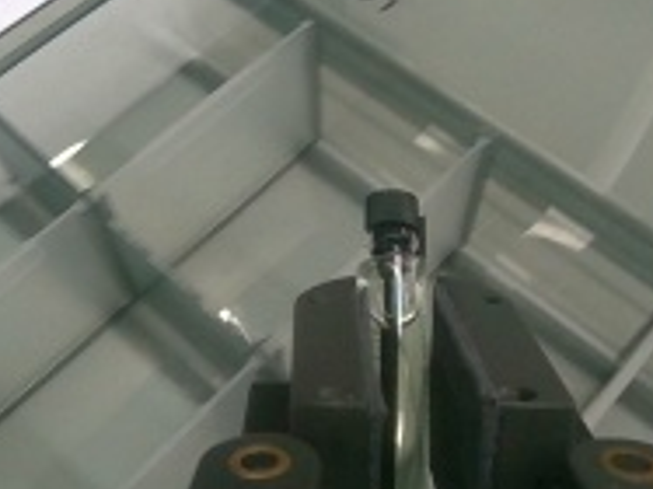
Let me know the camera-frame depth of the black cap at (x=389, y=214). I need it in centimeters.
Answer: It's roughly 9.9 cm from the lens.
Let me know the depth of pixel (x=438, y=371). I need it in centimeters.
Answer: It's roughly 9.2 cm from the lens.
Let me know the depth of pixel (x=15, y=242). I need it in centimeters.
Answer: It's roughly 19.0 cm from the lens.
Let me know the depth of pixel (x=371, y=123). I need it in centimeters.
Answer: It's roughly 20.8 cm from the lens.
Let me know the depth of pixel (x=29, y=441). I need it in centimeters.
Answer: It's roughly 16.3 cm from the lens.
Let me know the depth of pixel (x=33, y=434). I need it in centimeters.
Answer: It's roughly 16.4 cm from the lens.
